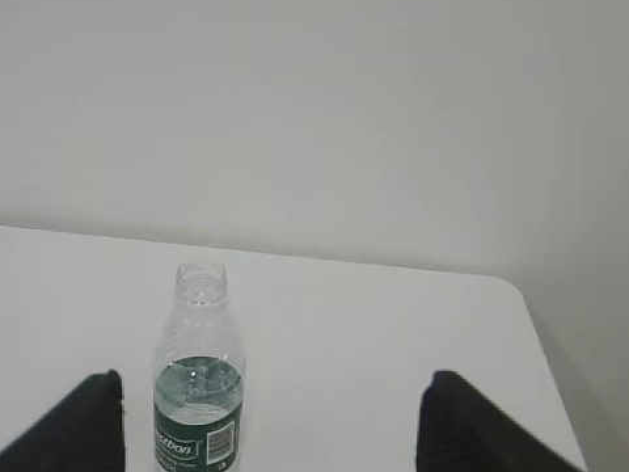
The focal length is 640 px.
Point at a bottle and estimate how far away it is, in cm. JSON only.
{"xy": [199, 355], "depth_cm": 38.5}
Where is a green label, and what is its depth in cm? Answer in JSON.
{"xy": [194, 451], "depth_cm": 41.1}
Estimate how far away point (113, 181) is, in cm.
68.6
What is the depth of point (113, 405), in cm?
11.0
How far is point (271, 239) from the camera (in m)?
0.71
